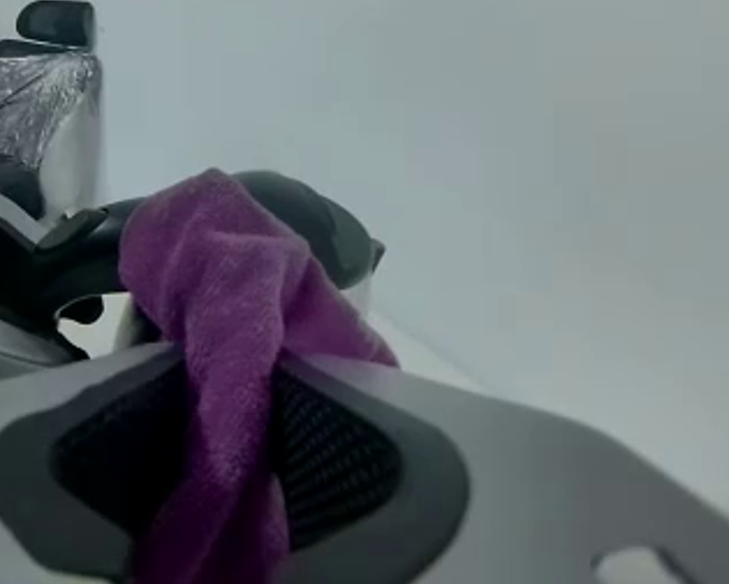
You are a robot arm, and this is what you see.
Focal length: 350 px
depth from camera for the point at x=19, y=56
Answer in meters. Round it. About 0.54m from the camera.
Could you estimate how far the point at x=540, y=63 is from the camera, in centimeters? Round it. That's 30cm.
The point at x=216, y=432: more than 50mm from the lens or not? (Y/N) Y
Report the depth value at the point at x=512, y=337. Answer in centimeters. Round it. About 42cm from the camera.
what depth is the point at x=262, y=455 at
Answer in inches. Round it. Roughly 4in.
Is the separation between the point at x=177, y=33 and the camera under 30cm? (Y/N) N
